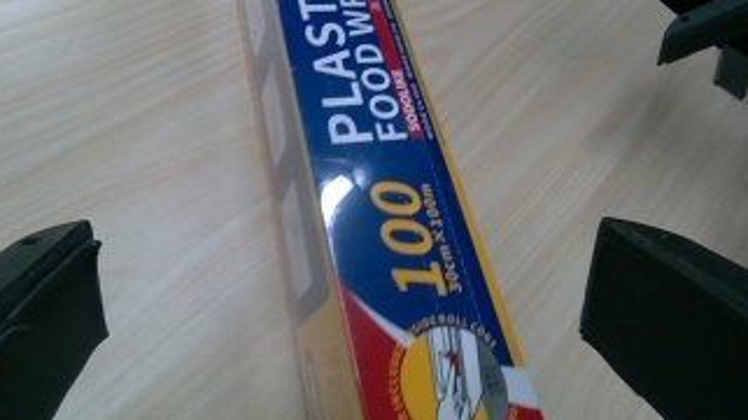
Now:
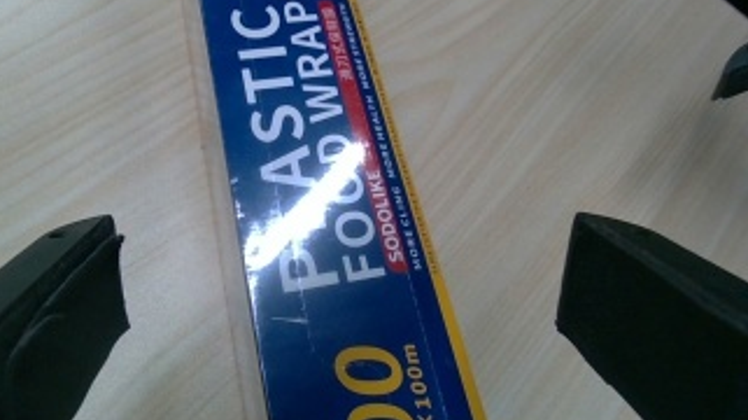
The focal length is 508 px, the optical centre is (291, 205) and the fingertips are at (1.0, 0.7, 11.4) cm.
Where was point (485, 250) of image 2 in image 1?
[478, 177]
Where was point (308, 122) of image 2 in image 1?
[348, 35]
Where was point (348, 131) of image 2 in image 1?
[378, 44]
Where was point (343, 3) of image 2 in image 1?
out of view
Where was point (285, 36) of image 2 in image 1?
out of view
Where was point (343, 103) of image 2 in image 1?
[374, 25]
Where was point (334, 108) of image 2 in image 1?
[367, 27]
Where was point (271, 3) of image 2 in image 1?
out of view
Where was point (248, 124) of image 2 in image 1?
[303, 33]
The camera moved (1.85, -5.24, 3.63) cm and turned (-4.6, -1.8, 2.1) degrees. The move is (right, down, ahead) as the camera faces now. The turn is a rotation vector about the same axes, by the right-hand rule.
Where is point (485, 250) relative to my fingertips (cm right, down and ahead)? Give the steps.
Same point in image 1: (478, 177)
Lens distortion: small
Without the rotation = (478, 177) rotated by (4.6, 1.8, -2.1) degrees = (496, 128)
Parallax in y = 128 − 250 = -122 px
Pixels from centre = 128 − 205 = -77 px
Depth = (focal length × move down − pixels from centre × move ahead) / parallax = (508 × (-5.24) − (-77) × 3.63) / (-122) = (-2661.92 − (-279.51)) / (-122) = -2382.41 / (-122) = 19.5 cm
Right of the camera = (x − centre x) × depth / focal length = (485 − 291) × 19.5 / 508 = 7.4 cm
Down from the camera = (y − centre y) × depth / focal length = (250 − 205) × 19.5 / 508 = 1.7 cm
Offset = (right, down, depth) − fingertips = (7.4, 1.7, 19.5) − (1.0, 0.7, 11.4) = (6.4, 1.0, 8.1) cm
Between the fingers? no
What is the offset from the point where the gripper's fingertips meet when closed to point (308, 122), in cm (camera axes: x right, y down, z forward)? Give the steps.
Same point in image 1: (348, 35)
Lens distortion: small
Without the rotation = (348, 35) rotated by (4.6, 1.8, -2.1) degrees = (359, -15)
Parallax in y = -15 − 122 = -137 px
Pixels from centre = -15 − 205 = -220 px
Depth = (focal length × move down − pixels from centre × move ahead) / parallax = (508 × (-5.24) − (-220) × 3.63) / (-137) = (-2661.92 − (-798.6)) / (-137) = -1863.32 / (-137) = 13.6 cm
Right of the camera = (x − centre x) × depth / focal length = (308 − 291) × 13.6 / 508 = 0.5 cm
Down from the camera = (y − centre y) × depth / focal length = (122 − 205) × 13.6 / 508 = -2.2 cm
Offset = (right, down, depth) − fingertips = (0.5, -2.2, 13.6) − (1.0, 0.7, 11.4) = (-0.5, -2.9, 2.2) cm
Between the fingers? no
